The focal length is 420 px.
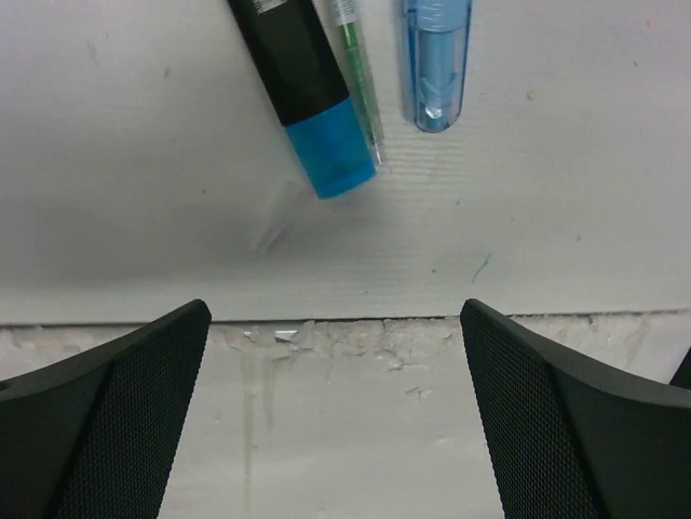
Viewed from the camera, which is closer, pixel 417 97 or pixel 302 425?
pixel 417 97

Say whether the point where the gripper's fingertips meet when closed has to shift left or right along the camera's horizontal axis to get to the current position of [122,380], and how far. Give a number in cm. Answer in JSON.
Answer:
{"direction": "left", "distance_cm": 4.5}

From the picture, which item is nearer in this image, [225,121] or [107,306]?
[225,121]

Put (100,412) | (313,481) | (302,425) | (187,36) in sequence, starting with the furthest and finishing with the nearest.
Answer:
(313,481) → (302,425) → (187,36) → (100,412)

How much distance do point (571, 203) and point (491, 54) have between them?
8.8cm

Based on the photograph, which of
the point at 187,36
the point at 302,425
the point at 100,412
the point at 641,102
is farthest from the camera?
the point at 302,425

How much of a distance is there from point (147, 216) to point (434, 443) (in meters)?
0.215

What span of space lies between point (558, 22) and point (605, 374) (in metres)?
0.152

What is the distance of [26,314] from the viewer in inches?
6.94

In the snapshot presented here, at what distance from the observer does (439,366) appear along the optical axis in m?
0.238

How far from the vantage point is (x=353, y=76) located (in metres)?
0.159

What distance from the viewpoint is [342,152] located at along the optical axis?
0.528 ft

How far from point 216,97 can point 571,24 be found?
147 mm

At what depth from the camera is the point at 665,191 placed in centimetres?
22.3

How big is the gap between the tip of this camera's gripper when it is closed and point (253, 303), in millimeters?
63

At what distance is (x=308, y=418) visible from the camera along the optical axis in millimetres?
234

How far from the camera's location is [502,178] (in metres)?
0.198

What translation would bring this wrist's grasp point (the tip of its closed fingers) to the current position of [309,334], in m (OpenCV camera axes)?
(-0.013, 0.011, 0.063)

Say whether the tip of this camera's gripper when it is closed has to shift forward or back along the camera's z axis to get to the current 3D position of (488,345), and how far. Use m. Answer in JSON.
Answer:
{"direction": "back", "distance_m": 0.025}

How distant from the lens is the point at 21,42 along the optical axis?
136 millimetres

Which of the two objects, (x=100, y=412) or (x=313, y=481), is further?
(x=313, y=481)

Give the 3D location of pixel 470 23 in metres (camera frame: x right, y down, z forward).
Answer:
(0.044, -0.090, 0.157)

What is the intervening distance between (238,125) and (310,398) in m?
0.144

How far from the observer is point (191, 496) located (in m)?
0.242

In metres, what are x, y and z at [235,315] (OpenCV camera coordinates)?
(-0.055, 0.025, 0.199)

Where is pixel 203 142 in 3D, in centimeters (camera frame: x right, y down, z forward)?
(-5.7, -4.6, 16.2)

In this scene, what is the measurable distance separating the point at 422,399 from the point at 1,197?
221mm
